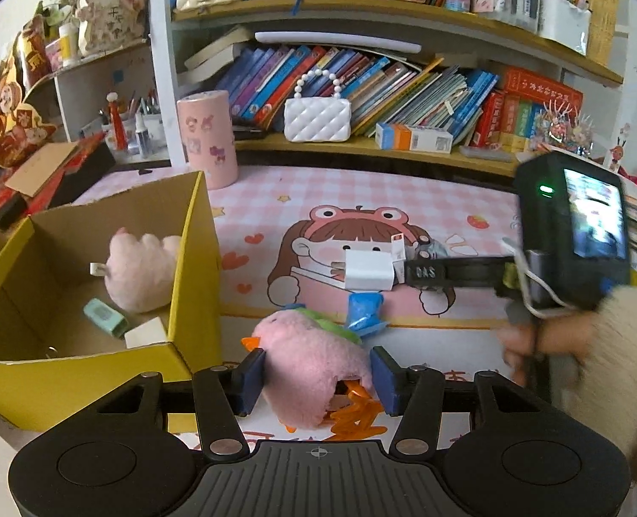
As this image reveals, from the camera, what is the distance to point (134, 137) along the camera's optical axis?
2.275ft

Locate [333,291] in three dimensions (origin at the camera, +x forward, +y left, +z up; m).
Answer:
(0.343, -0.016, -0.036)

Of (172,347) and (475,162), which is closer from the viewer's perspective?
(172,347)

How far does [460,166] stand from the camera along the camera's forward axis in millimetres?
577

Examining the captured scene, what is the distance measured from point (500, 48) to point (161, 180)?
0.767 meters

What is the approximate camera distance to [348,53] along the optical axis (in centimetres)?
53.3

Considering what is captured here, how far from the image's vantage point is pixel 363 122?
0.598m

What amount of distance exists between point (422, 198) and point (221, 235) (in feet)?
1.085

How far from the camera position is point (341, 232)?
0.429m

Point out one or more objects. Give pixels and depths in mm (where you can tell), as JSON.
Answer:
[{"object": "green toy", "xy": [336, 326]}, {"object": "blue wrapper", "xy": [364, 307], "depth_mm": 293}, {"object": "open yellow box", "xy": [191, 256]}, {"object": "white block", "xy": [145, 333], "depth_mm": 257}, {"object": "pink plush duck", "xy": [311, 362], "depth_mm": 133}, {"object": "mint eraser", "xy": [107, 317], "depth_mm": 278}]

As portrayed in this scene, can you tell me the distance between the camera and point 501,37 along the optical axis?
1.501 ft

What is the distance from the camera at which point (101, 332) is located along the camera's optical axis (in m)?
0.283

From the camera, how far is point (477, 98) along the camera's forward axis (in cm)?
54.6

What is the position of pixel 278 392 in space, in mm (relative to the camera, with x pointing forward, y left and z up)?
(133, 18, -60)

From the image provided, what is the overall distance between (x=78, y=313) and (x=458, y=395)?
1.313ft

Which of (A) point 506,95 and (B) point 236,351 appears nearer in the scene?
(B) point 236,351

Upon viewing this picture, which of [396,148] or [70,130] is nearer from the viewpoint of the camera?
[396,148]

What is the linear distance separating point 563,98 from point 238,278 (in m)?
0.774
